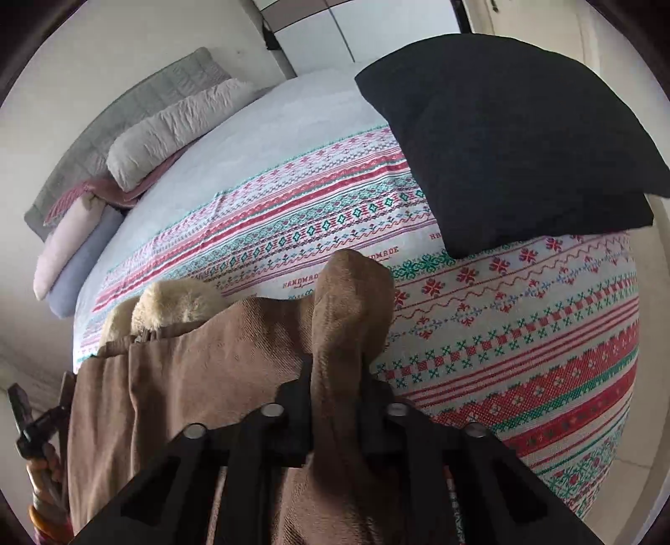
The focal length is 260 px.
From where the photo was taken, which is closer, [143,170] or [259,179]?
[259,179]

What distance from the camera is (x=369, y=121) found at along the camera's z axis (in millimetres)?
427

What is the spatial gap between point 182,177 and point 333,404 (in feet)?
3.22

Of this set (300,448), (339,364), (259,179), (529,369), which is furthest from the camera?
(259,179)

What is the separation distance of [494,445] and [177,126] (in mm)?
1565

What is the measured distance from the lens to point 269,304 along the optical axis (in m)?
0.17

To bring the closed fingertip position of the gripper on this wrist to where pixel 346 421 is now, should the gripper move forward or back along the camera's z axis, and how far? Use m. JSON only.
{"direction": "back", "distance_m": 0.045}

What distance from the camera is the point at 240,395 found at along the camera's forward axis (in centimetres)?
14.8

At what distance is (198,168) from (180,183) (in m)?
0.08

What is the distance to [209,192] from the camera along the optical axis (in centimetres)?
52.6

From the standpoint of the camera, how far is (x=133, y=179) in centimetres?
93.3

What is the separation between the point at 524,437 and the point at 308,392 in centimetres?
14.4

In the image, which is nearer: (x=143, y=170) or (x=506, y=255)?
(x=506, y=255)

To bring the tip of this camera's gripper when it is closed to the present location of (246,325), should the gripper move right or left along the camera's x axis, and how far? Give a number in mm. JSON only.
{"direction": "left", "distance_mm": 60}

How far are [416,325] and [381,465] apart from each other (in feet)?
0.42

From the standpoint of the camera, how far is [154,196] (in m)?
0.82

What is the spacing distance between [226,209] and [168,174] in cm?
86.5

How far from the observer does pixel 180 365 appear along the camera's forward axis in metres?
0.18

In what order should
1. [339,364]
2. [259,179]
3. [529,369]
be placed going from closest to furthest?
1. [339,364]
2. [529,369]
3. [259,179]

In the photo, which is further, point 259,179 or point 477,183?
point 259,179

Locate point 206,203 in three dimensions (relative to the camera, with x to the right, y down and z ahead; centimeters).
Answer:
(-28.0, -19.2, 48.9)

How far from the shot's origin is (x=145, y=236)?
0.58m

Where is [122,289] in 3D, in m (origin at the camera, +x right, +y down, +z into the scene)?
(-0.527, -0.007, 0.478)

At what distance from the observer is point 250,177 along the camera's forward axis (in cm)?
46.7

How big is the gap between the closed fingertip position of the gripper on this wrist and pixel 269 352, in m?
0.05

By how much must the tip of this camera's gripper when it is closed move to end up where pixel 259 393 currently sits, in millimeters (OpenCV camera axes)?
(-47, 25, 15)

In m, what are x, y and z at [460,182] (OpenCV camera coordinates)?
(0.110, -0.096, 0.192)
